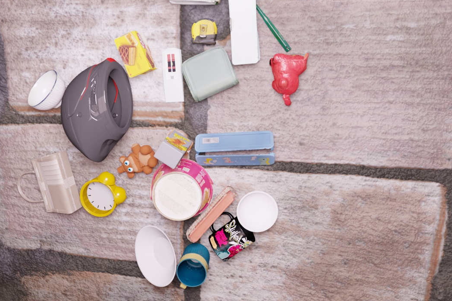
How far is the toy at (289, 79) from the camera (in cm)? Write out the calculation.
Endpoints: (288, 54), (288, 105)
Actual size: about 12.6 cm
Size in the image = 105 - 54 = 51 px
Focal length: about 400 px
Depth = focal length * actual size / size in the image = 400 * 12.6 / 51 = 98.8 cm
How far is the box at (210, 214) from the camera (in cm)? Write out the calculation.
Endpoints: (233, 189), (188, 239)
Actual size: about 18.8 cm
Size in the image = sqrt((233 - 188)^2 + (239 - 189)^2) = 67 px
Depth = focal length * actual size / size in the image = 400 * 18.8 / 67 = 112.2 cm
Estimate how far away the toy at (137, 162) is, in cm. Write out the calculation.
Endpoints: (119, 160), (157, 160)
Actual size: about 10.7 cm
Size in the image = 157 - 119 = 38 px
Depth = focal length * actual size / size in the image = 400 * 10.7 / 38 = 112.6 cm
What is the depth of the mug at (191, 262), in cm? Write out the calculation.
Endpoints: (193, 243), (193, 287)
Actual size: about 12.4 cm
Size in the image = 287 - 243 = 44 px
Depth = focal length * actual size / size in the image = 400 * 12.4 / 44 = 112.7 cm
